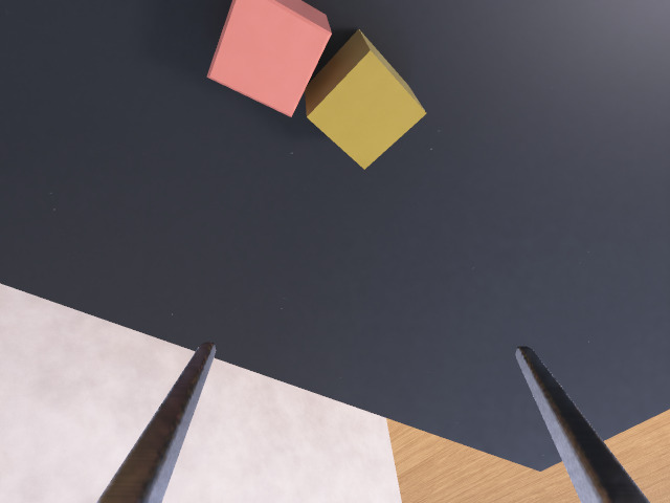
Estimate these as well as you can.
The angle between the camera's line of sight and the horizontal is 50 deg.
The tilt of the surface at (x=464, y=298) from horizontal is 0 deg.
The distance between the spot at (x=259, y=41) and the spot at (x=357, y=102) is 1.9 inches.
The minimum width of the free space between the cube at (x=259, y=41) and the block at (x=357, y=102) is 0.2 inches.
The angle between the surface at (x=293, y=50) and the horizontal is 0 deg.
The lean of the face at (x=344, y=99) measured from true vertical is 90 deg.
